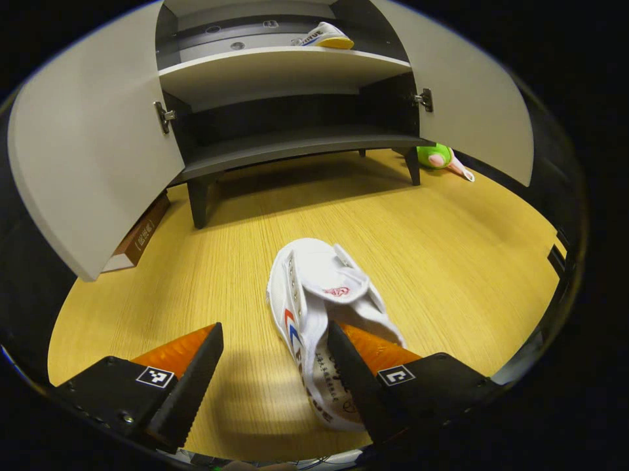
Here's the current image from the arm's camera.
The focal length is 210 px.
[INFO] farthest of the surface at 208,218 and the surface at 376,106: the surface at 376,106
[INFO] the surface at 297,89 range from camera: 0.394 m
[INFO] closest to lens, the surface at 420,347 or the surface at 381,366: the surface at 381,366
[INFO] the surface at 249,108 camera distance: 0.396 m
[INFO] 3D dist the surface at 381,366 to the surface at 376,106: 0.558 m
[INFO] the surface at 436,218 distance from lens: 0.312 m
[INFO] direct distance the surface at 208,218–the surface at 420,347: 0.392 m
